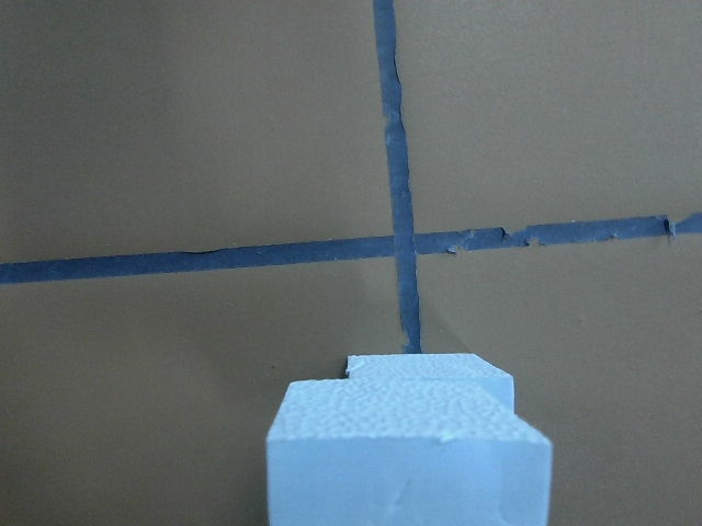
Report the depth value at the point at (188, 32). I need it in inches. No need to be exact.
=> About 10 inches from the camera.
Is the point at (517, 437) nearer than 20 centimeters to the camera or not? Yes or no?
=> yes
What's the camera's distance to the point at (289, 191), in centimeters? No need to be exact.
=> It's about 24 centimeters away.
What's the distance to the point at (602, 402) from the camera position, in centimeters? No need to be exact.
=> It's about 24 centimeters away.
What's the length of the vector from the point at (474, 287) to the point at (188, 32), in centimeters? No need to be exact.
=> I get 18 centimeters.
